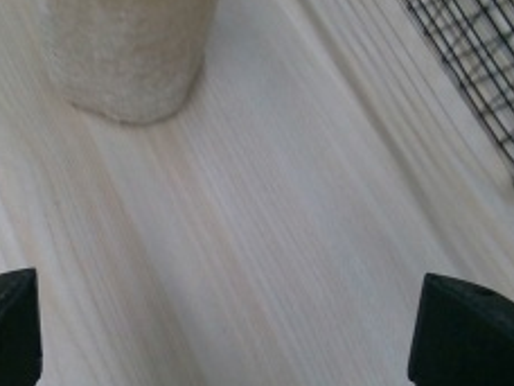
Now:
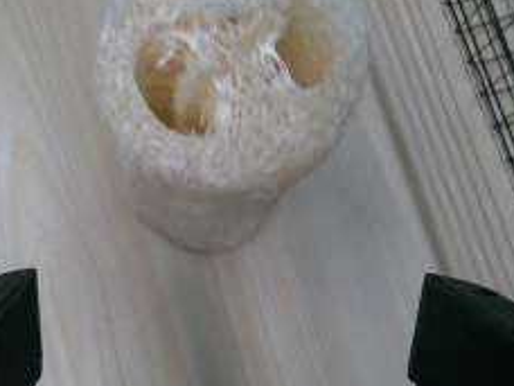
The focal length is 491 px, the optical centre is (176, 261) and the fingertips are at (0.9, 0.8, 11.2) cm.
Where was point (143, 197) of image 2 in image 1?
[68, 58]
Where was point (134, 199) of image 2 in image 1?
[61, 69]
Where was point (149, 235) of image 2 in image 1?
[85, 118]
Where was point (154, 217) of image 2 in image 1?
[84, 85]
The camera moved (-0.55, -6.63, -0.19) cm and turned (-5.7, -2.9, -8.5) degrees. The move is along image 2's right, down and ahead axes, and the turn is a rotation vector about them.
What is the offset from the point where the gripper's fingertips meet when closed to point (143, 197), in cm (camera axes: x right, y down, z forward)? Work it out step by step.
In image 1: (68, 58)
Lens distortion: small
Without the rotation = (68, 58) rotated by (5.7, 2.9, 8.5) degrees = (125, -12)
Shift in y = -12 − 197 = -209 px
Pixels from centre = -12 − 261 = -273 px
Depth = (focal length × move down − pixels from centre × move ahead) / shift = (491 × (-6.63) − (-273) × (-0.19)) / (-209) = (-3255.33 − 51.87) / (-209) = -3307.2 / (-209) = 15.8 cm
Right of the camera = (x − centre x) × depth / focal length = (143 − 176) × 15.8 / 491 = -1.1 cm
Down from the camera = (y − centre y) × depth / focal length = (197 − 261) × 15.8 / 491 = -2.1 cm
From the fingertips = (right, down, depth) − fingertips = (-1.1, -2.1, 15.8) − (0.9, 0.8, 11.2) = (-2.0, -2.9, 4.6) cm
Between the fingers? no
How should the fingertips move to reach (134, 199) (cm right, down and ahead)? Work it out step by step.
In image 1: (61, 69)
Lens distortion: small
Without the rotation = (61, 69) rotated by (5.7, 2.9, 8.5) degrees = (116, -1)
Shift in y = -1 − 199 = -200 px
Pixels from centre = -1 − 261 = -262 px
Depth = (focal length × move down − pixels from centre × move ahead) / shift = (491 × (-6.63) − (-262) × (-0.19)) / (-200) = (-3255.33 − 49.78) / (-200) = -3305.11 / (-200) = 16.5 cm
Right of the camera = (x − centre x) × depth / focal length = (134 − 176) × 16.5 / 491 = -1.4 cm
Down from the camera = (y − centre y) × depth / focal length = (199 − 261) × 16.5 / 491 = -2.1 cm
From the fingertips = (right, down, depth) − fingertips = (-1.4, -2.1, 16.5) − (0.9, 0.8, 11.2) = (-2.3, -2.9, 5.3) cm
Between the fingers? no
